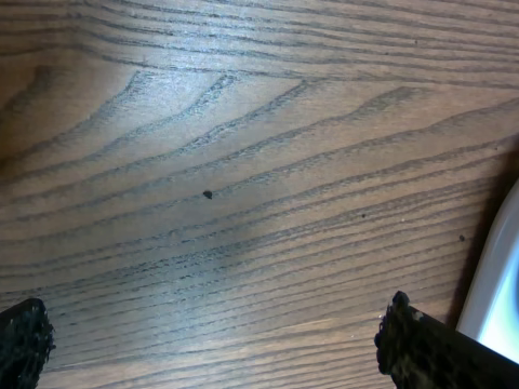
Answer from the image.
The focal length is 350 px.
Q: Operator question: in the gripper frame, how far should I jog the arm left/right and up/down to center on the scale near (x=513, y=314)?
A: You'd move 165 millimeters right and 74 millimeters down.
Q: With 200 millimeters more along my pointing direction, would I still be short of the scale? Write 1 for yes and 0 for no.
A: 0
